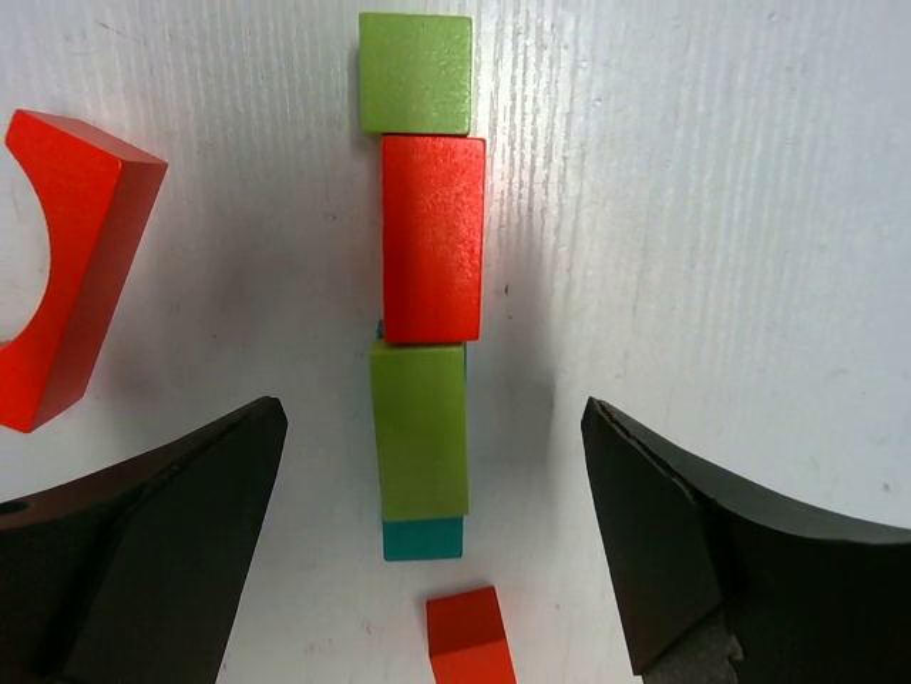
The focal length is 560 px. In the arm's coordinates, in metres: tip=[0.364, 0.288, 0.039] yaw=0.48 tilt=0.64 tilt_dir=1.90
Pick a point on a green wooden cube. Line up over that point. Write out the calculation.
Green wooden cube: at (416, 56)
Spot straight below the gripper: (432, 412)
Offset right in the image ≈ -0.004 m
Offset up in the image ≈ 0.085 m
Image right, in the arm's axes = (cos(yaw), sin(yaw)) = (cos(0.48), sin(0.48)) = (0.887, 0.462)
Image up, in the arm's axes = (-sin(yaw), cos(yaw)) = (-0.462, 0.887)
Move = offset right × image right + offset up × image up = -0.004 × (0.887, 0.462) + 0.085 × (-0.462, 0.887) = (-0.043, 0.074) m
Goal = tip + move = (0.364, 0.288) + (-0.043, 0.074) = (0.321, 0.362) m
Length of the move = √((-0.043)² + 0.074²) = 0.086 m
Lined up before moving (within 0.02 m)? 0.086 ≥ 0.02, so no
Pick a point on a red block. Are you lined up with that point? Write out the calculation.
Red block: at (432, 174)
Spot straight below the gripper: (432, 412)
Offset right in the image ≈ 0.000 m
Offset up in the image ≈ 0.061 m
Image right, in the arm's axes = (cos(yaw), sin(yaw)) = (cos(0.48), sin(0.48)) = (0.887, 0.462)
Image up, in the arm's axes = (-sin(yaw), cos(yaw)) = (-0.462, 0.887)
Move = offset right × image right + offset up × image up = 0.000 × (0.887, 0.462) + 0.061 × (-0.462, 0.887) = (-0.028, 0.054) m
Goal = tip + move = (0.364, 0.288) + (-0.028, 0.054) = (0.336, 0.342) m
Length of the move = √((-0.028)² + 0.054²) = 0.061 m
Lined up (within 0.02 m)? 0.061 ≥ 0.02, so no
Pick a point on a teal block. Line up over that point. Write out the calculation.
Teal block: at (416, 540)
Spot straight below the gripper: (432, 412)
Offset right in the image ≈ -0.004 m
Offset up in the image ≈ -0.047 m
Image right, in the arm's axes = (cos(yaw), sin(yaw)) = (cos(0.48), sin(0.48)) = (0.887, 0.462)
Image up, in the arm's axes = (-sin(yaw), cos(yaw)) = (-0.462, 0.887)
Move = offset right × image right + offset up × image up = -0.004 × (0.887, 0.462) + (-0.047) × (-0.462, 0.887) = (0.018, -0.044) m
Goal = tip + move = (0.364, 0.288) + (0.018, -0.044) = (0.382, 0.244) m
Length of the move = √(0.018² + (-0.044)²) = 0.048 m
Lined up before moving (within 0.02 m)? 0.048 ≥ 0.02, so no
